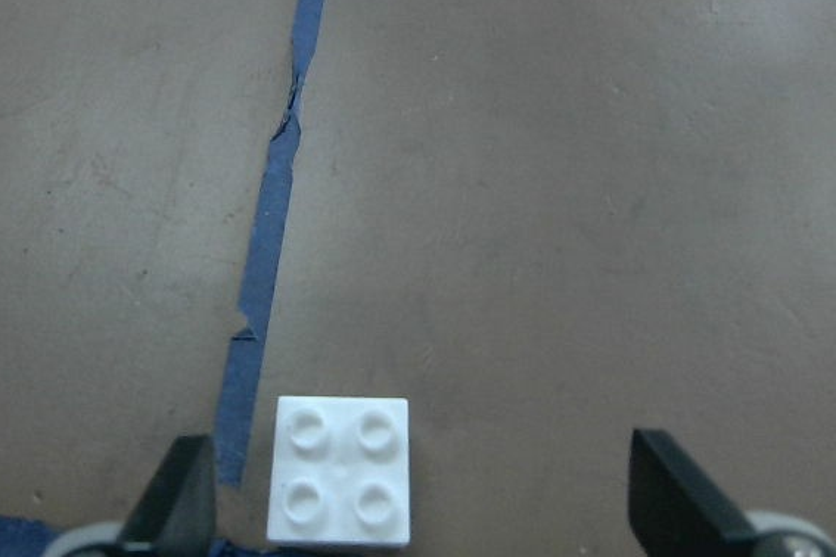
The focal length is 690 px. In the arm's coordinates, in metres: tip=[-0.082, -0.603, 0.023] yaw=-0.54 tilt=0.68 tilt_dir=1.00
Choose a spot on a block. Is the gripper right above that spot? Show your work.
Block: at (339, 491)
Where the gripper would land: (417, 451)
Gap right in the image ~ -0.018 m
Gap up in the image ~ -0.009 m
Image right, in the arm's axes = (cos(yaw), sin(yaw)) = (cos(-0.54), sin(-0.54)) = (0.858, -0.514)
Image up, in the arm's axes = (-sin(yaw), cos(yaw)) = (0.514, 0.858)
Move = gap right * image right + gap up * image up = -0.018 * (0.858, -0.514) + (-0.009) * (0.514, 0.858) = (-0.020, 0.002) m
Goal = tip + move = (-0.082, -0.603) + (-0.020, 0.002) = (-0.102, -0.601) m
Distance to move = sqrt((-0.020)**2 + 0.002**2) = 0.02010 m
Lined up (within 0.02 m)? 0.02010 >= 0.02, so no
